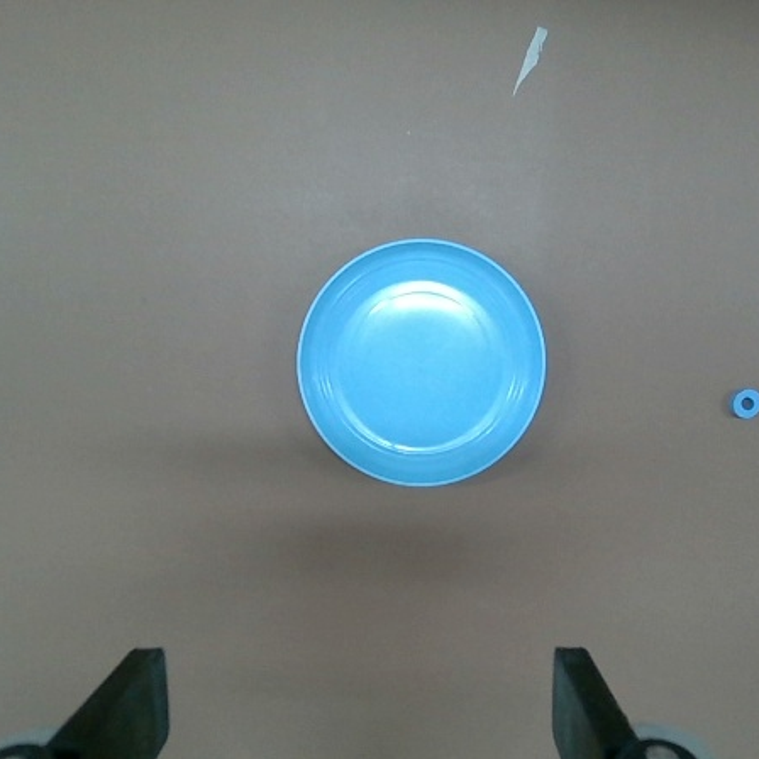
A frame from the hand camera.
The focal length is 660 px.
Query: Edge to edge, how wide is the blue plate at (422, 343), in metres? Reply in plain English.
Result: The real-world width of the blue plate at (422, 343) is close to 0.197 meters.
